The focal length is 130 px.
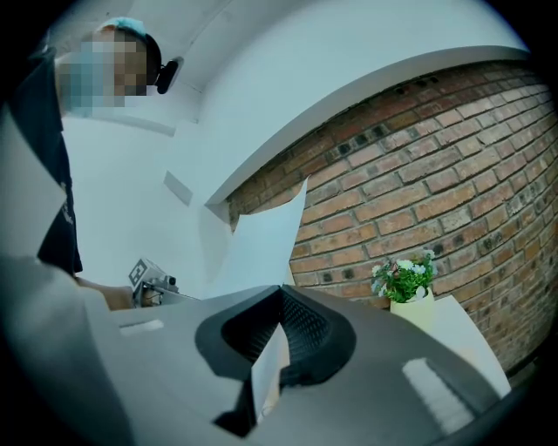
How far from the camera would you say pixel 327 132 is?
1.454ft

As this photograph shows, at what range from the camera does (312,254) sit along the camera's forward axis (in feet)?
1.58

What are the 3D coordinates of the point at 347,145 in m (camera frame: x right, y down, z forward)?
(0.237, -0.269, 0.402)

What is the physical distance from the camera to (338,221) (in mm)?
428

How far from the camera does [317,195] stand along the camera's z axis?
1.562 feet

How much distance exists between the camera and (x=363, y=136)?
367 millimetres

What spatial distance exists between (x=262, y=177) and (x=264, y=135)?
0.24m

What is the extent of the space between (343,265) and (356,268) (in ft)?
0.14

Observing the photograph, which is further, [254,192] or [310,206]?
[254,192]

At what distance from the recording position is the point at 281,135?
1.385ft

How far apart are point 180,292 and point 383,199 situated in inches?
38.49

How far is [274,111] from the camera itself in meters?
0.41

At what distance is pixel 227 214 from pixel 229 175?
0.33 metres

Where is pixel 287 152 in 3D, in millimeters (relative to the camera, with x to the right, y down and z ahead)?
(29, -307, 556)

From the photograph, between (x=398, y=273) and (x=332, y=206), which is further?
(x=332, y=206)

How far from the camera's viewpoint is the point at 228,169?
0.56m

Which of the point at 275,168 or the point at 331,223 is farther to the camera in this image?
the point at 275,168

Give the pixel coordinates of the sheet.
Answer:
(261,245)
